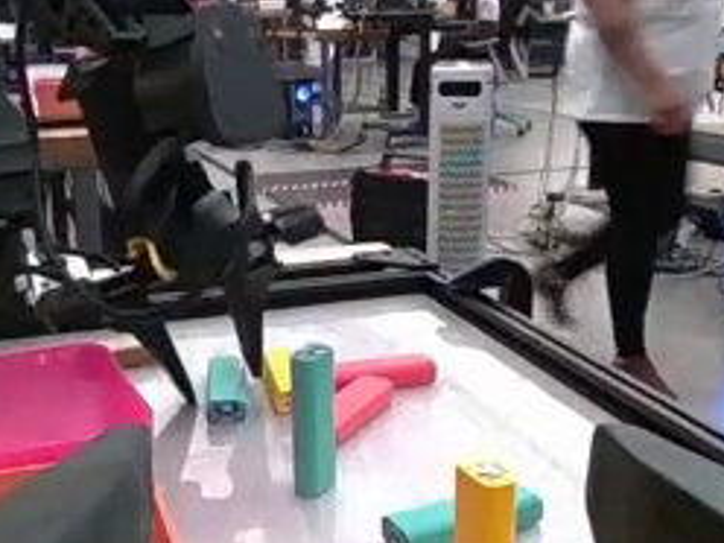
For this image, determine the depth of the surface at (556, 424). 575 millimeters.
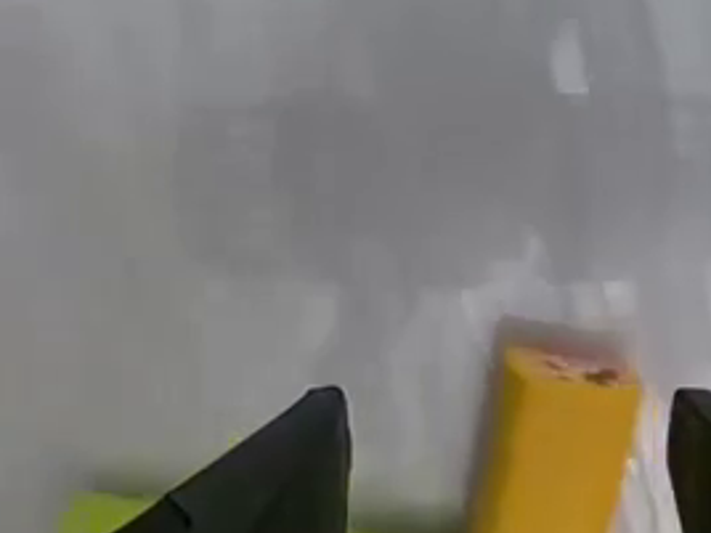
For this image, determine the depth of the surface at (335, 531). 93 millimeters.
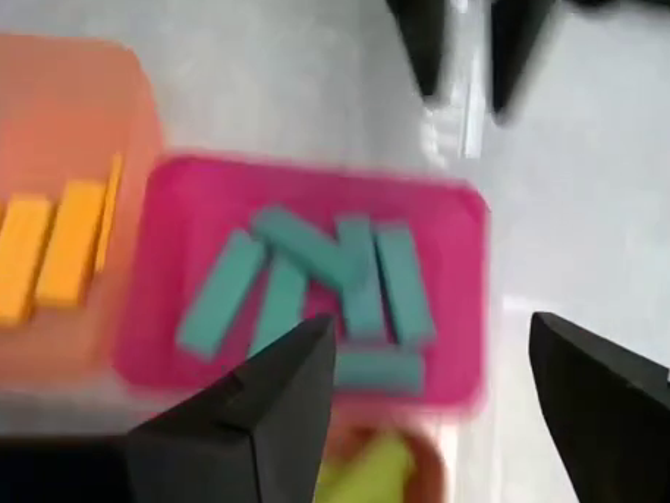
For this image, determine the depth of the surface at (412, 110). 349 millimeters.
